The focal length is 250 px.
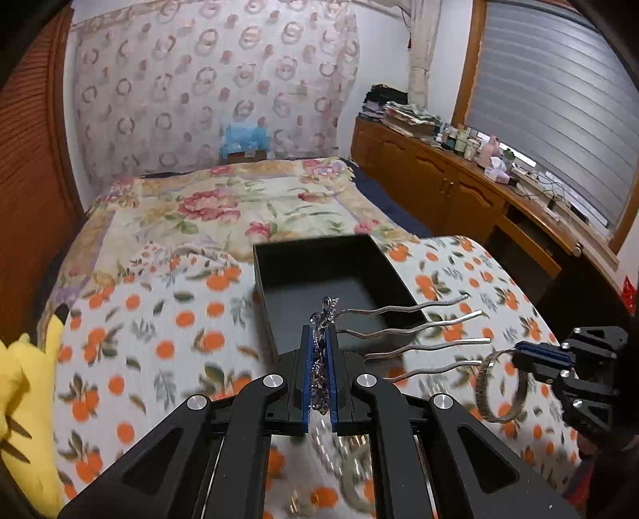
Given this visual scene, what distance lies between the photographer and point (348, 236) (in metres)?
0.264

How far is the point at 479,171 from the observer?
1.131 meters

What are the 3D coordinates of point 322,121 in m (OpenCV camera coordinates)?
(0.022, -1.262, 1.782)

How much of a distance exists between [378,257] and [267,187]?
3.104 feet

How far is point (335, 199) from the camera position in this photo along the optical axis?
1052 millimetres

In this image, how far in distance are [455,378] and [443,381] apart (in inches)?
0.65

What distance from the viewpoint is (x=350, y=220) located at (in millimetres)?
933

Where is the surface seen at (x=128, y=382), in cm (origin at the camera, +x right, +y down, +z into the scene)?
(-18.0, 10.4, 16.1)

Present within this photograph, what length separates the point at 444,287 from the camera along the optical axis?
1.019ft

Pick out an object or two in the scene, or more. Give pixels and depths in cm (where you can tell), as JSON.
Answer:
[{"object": "silver hair comb", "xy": [430, 347], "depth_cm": 23.8}, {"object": "wooden sideboard", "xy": [459, 188], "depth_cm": 120.8}, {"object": "open black box", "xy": [332, 280], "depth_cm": 28.9}, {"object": "bangle", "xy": [499, 389]}, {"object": "floral bed", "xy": [224, 208], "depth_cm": 90.1}, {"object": "yellow plush", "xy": [24, 391]}]

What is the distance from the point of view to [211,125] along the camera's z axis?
1506mm

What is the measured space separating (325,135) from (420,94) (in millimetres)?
913

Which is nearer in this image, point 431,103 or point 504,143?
point 504,143

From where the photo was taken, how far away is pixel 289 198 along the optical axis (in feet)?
3.310

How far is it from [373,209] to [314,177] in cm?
38.3

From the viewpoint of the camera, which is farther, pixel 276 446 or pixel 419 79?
pixel 419 79

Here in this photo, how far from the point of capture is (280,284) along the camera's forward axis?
0.886ft

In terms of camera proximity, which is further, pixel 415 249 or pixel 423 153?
pixel 423 153
